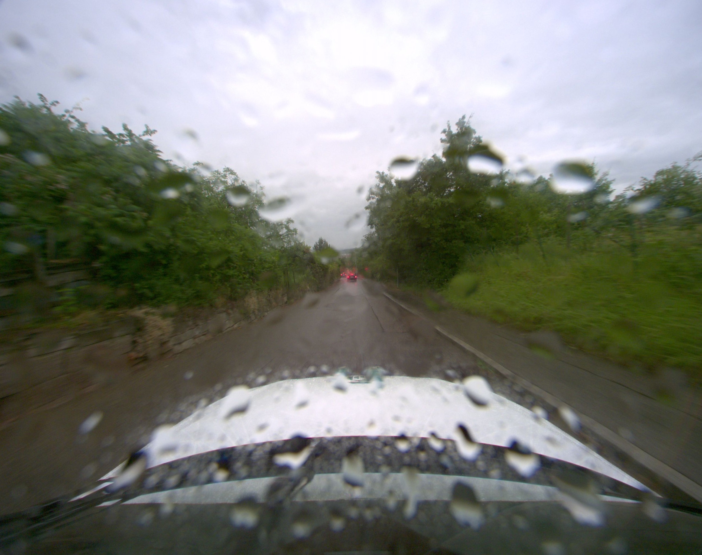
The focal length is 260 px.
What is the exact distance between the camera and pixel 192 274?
559 cm

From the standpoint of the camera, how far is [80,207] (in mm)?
3862

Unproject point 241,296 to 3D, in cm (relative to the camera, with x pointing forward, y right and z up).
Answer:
(820, -359, -62)

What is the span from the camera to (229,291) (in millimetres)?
7254

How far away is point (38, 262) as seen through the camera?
321 cm

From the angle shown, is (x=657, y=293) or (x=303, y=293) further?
(x=303, y=293)

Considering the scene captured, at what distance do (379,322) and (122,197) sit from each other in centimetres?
645

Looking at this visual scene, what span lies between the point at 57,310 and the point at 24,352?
0.94 m

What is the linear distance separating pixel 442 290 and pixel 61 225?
11490 mm

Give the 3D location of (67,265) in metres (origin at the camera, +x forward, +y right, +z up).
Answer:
(3.63, -3.99, 0.14)

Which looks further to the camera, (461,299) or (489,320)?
(461,299)

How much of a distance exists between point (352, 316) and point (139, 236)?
6.33 m

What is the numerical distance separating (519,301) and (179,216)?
7682mm

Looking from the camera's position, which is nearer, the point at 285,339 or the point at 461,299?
the point at 285,339

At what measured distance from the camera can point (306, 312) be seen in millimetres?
9843

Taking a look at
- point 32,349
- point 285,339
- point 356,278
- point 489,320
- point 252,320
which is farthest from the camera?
point 356,278

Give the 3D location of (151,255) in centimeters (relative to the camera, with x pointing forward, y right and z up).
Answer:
(453, -353, 35)

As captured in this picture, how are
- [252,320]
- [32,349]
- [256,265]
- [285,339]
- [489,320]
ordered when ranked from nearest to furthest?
[32,349], [285,339], [489,320], [252,320], [256,265]

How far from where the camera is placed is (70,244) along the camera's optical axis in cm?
385

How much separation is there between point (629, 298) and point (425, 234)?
27.0 feet

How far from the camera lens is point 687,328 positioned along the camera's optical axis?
3152mm

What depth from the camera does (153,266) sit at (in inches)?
183

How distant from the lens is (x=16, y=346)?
8.56ft
